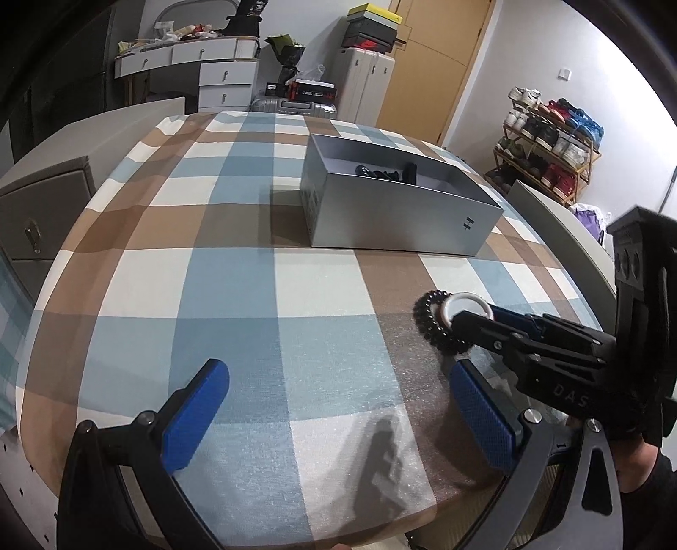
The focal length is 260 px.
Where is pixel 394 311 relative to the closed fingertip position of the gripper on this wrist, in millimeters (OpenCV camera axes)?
(39, -19, 49)

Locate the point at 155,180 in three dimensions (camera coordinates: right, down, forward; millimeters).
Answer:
(-210, -125, 224)

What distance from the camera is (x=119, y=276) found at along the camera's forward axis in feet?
0.458

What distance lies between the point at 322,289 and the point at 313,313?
0.070 feet

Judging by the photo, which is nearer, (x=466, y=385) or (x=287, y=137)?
(x=466, y=385)

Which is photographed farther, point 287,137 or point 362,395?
point 287,137

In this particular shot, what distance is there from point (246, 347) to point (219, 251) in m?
0.082

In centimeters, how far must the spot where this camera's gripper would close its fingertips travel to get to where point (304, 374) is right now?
2.2

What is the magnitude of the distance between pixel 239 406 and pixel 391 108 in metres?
2.400

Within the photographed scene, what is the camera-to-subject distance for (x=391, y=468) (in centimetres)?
10.8

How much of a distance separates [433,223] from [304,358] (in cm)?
15.4

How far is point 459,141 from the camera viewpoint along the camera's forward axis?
6.475 ft

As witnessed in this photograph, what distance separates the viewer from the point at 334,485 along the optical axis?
98 mm

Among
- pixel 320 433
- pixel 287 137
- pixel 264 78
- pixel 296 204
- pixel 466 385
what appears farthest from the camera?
pixel 264 78

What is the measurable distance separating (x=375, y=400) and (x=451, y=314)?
86 mm

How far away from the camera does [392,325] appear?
171 millimetres

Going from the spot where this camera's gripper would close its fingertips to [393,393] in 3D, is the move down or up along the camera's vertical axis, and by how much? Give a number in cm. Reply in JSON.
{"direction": "down", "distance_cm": 2.5}

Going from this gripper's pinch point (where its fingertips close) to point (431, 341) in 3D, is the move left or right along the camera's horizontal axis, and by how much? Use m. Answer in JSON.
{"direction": "right", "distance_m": 0.064}

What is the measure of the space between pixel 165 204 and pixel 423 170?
0.279 metres

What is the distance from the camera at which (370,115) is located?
1.417 metres

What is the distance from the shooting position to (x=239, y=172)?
26.3cm

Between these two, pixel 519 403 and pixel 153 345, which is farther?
pixel 519 403

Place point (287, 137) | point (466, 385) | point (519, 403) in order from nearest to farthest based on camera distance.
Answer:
point (466, 385), point (519, 403), point (287, 137)

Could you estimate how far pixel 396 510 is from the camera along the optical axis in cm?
9.2

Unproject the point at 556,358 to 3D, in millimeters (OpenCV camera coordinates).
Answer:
(117, 37, 100)

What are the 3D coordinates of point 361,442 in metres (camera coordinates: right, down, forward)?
(0.012, 0.078, 0.116)

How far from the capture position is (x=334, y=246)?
20.7 cm
